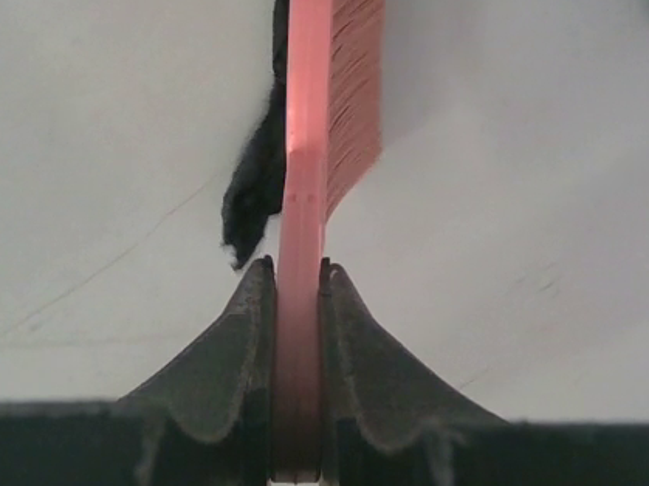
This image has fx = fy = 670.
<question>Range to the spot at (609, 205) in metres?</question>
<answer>0.347 m.</answer>
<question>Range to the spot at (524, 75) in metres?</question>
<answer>0.285 m.</answer>
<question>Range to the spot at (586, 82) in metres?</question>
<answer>0.298 m.</answer>
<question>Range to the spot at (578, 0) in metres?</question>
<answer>0.272 m.</answer>
